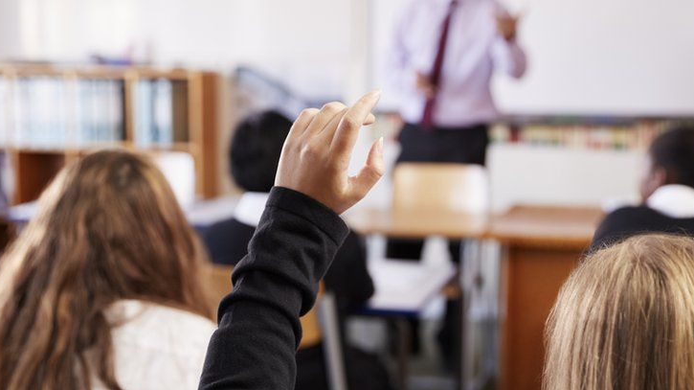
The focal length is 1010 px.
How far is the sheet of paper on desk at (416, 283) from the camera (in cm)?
330.1
